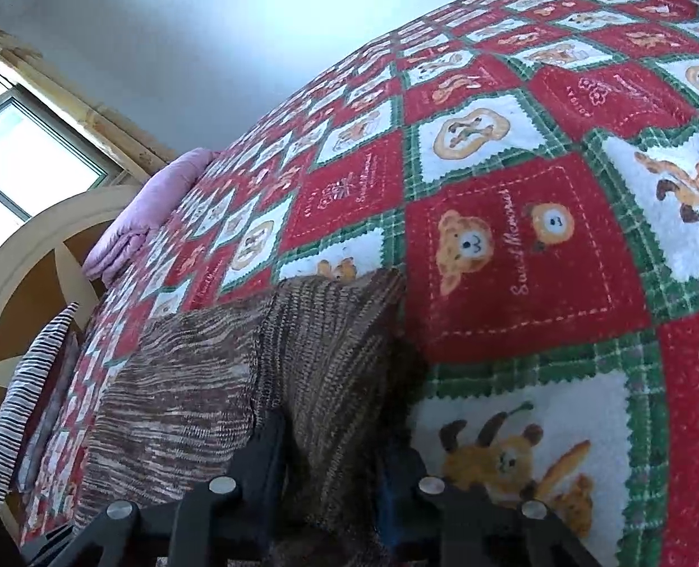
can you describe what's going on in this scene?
a black gripper is at a brown knitted cloth lying on a bed with a red, white and green patchwork cover printed with cartoon animals. towards the headboard there's a folded pink item and a striped pillow, with a bright window and a yellowish curtain behind. the view is tilted, so the bed seems to slope.
The spot at (501, 319) and the pink folded blanket at pixel (141, 208): which of them is farther from the lens?
the pink folded blanket at pixel (141, 208)
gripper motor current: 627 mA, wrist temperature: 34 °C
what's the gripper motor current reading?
627 mA
Say the depth of the spot at (267, 104).
1.771 m
Give the depth of the striped pillow at pixel (34, 393) relative to the camera.
0.584 m
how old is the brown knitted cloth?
a photo can't show its age, so i can't tell.
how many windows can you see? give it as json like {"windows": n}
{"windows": 1}
